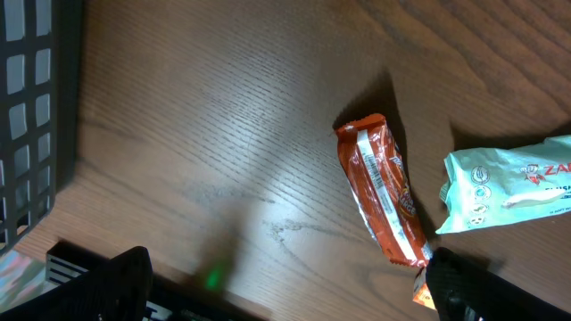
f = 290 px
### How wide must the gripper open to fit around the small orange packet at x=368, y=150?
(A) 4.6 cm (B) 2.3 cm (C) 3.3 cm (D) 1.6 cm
(A)

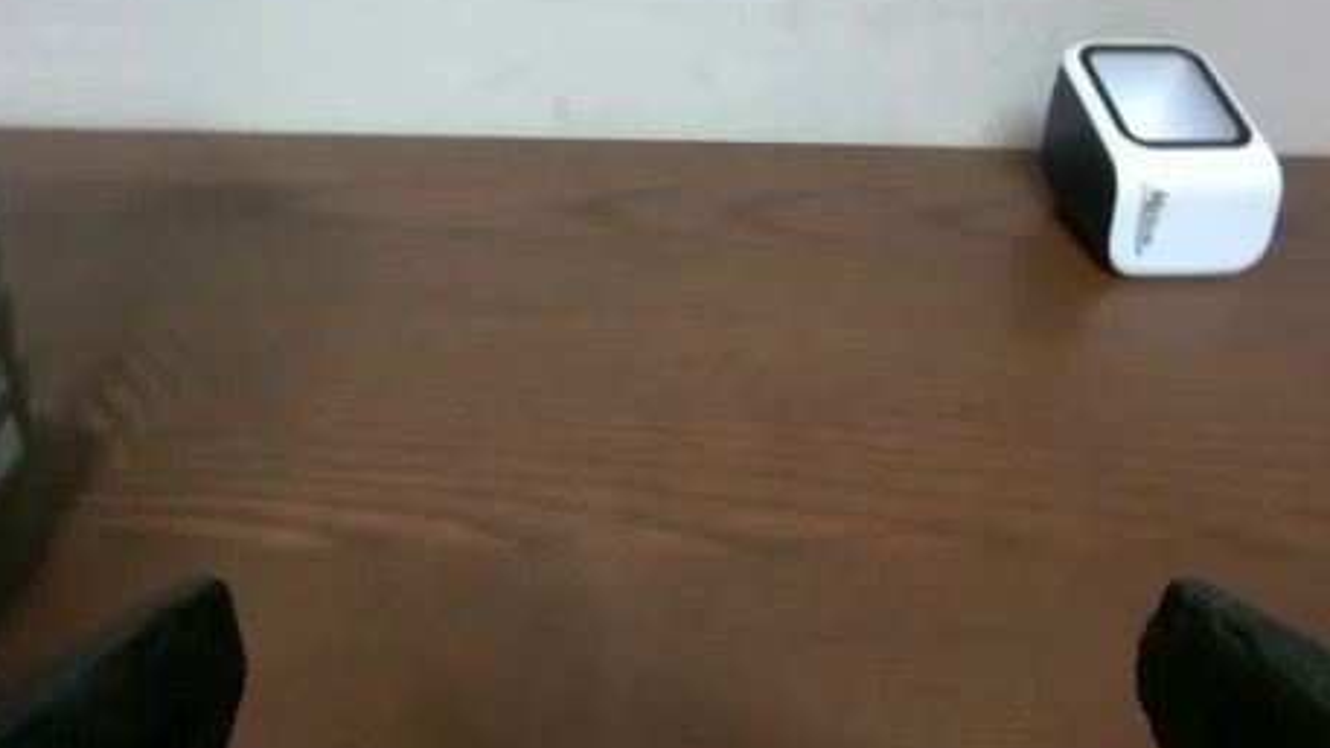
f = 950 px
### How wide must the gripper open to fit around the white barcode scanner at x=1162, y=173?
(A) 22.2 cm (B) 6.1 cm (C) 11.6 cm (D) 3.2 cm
(C)

